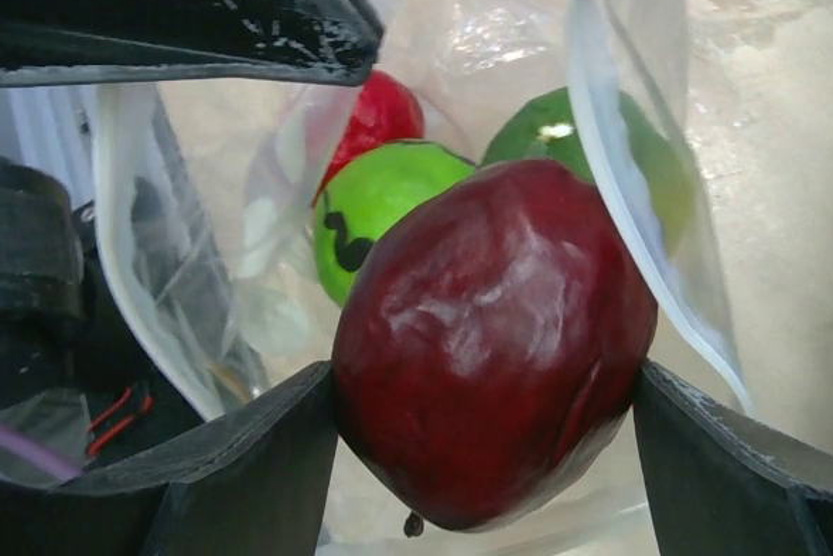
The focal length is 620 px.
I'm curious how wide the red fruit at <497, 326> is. 7.2 cm
